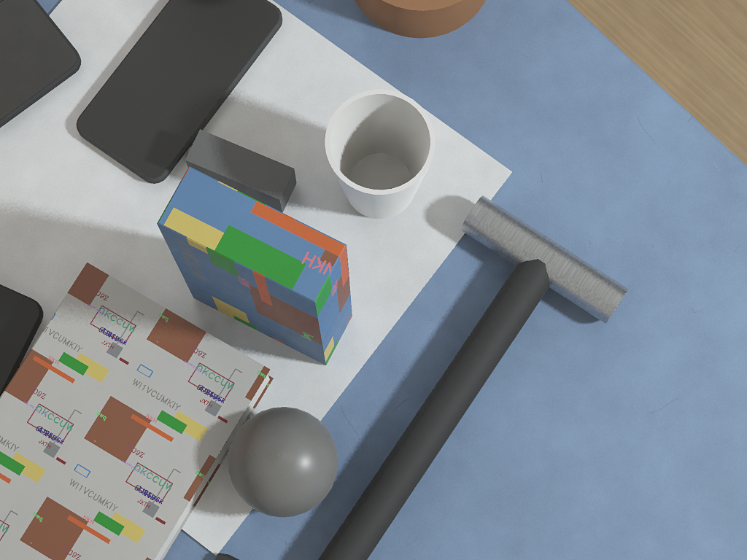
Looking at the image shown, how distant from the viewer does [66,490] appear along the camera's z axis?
1.028 m

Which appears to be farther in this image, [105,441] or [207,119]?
[207,119]

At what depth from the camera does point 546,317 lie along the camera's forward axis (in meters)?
1.087

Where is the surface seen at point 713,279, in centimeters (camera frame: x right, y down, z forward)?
(21.9, 0.0, 109.2)

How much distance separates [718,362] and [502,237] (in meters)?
0.160

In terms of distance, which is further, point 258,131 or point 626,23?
point 626,23

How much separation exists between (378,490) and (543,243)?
0.612 feet

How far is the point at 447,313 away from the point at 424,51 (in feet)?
0.588

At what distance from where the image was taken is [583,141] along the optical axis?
3.655 ft

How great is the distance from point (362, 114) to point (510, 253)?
5.09 inches

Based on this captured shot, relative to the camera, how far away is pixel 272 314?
998 millimetres

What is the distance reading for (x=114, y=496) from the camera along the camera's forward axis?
1.027 metres

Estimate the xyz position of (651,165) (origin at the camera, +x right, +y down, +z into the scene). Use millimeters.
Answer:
(182, -75, 1110)

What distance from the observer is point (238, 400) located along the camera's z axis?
3.414 ft

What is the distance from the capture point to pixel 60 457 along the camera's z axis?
3.389ft

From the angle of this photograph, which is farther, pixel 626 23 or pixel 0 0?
pixel 626 23

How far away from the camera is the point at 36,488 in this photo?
1029 millimetres

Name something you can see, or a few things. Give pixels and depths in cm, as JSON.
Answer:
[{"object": "ball", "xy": [282, 461], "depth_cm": 99.8}, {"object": "box", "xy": [259, 265], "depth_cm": 90.2}]
